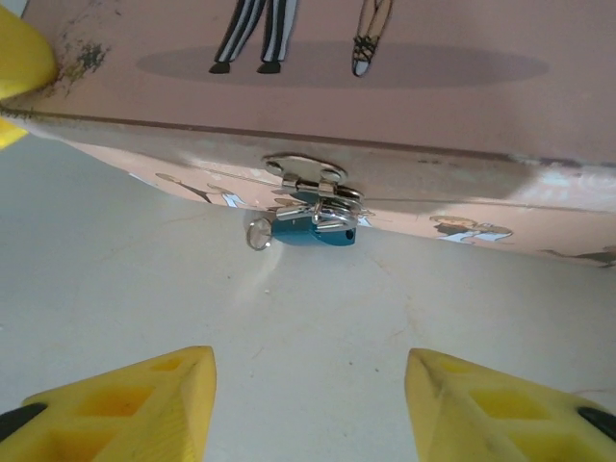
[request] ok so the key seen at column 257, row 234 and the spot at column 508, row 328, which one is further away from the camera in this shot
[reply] The key seen at column 257, row 234.
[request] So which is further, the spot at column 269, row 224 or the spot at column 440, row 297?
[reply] The spot at column 269, row 224.
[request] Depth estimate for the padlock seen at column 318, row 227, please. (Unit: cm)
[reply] Approximately 13.3 cm.
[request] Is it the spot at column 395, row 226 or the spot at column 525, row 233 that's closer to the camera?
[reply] The spot at column 525, row 233.
